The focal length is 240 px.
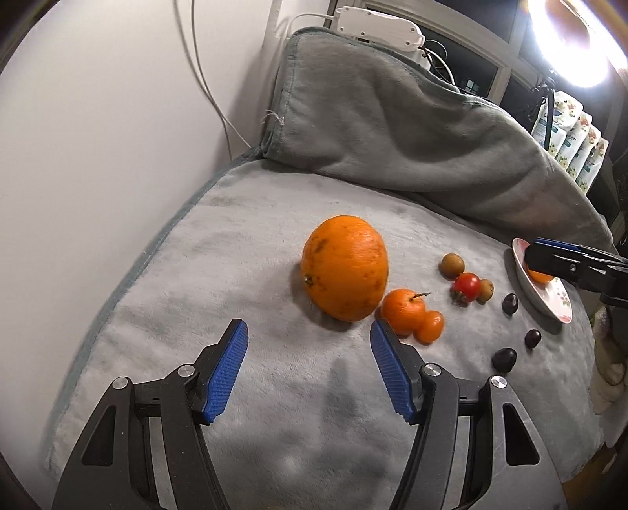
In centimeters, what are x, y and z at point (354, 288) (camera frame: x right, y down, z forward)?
(2.7, 1.6, 14.1)

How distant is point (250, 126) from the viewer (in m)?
0.314

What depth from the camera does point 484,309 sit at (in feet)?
0.707

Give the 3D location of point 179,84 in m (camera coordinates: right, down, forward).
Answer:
(-0.113, -0.153, 0.145)

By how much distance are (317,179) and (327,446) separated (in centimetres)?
29.3

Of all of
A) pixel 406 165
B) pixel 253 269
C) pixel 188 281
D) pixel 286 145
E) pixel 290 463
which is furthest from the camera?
pixel 406 165

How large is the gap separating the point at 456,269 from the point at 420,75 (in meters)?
0.242

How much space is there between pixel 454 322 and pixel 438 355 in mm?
48

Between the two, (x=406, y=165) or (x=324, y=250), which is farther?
(x=406, y=165)

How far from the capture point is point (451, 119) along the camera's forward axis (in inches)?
9.02

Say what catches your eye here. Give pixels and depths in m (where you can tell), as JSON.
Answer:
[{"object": "white wall", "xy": [98, 137]}, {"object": "big orange", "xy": [345, 269], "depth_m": 0.141}, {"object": "smaller mandarin", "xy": [429, 326], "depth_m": 0.171}]

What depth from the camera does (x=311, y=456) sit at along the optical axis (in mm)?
104

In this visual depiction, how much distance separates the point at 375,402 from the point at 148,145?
256mm

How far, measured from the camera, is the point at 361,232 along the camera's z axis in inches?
5.84

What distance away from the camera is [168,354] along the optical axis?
127mm

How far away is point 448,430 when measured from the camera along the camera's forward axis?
0.045 meters

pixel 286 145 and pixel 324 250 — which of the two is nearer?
pixel 324 250

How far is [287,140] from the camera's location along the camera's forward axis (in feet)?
0.874
